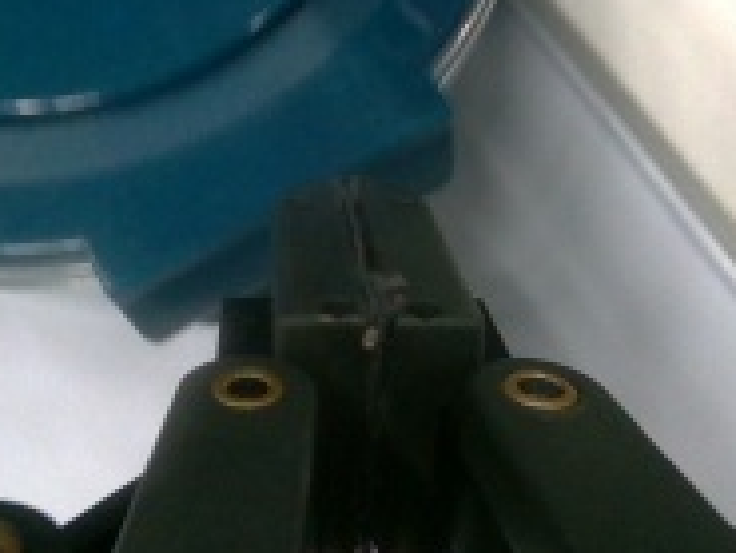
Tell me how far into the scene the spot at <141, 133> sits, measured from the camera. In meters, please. Depth: 0.109 meters.
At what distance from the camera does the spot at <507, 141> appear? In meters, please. Roughly 0.185 meters from the viewpoint.
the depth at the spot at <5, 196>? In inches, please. Depth: 4.0 inches.
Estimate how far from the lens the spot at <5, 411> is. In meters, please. Maybe 0.164 meters.
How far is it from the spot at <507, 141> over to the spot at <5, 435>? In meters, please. The distance is about 0.118 meters.
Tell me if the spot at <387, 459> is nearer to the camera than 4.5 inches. Yes
